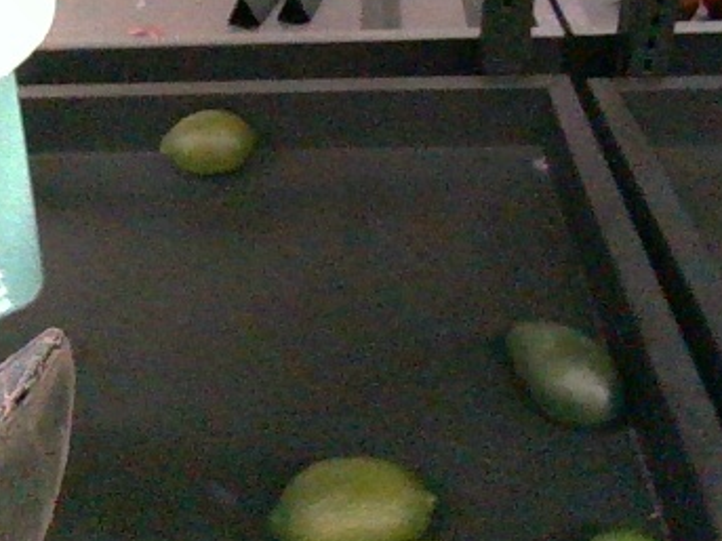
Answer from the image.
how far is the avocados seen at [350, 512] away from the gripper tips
~430mm
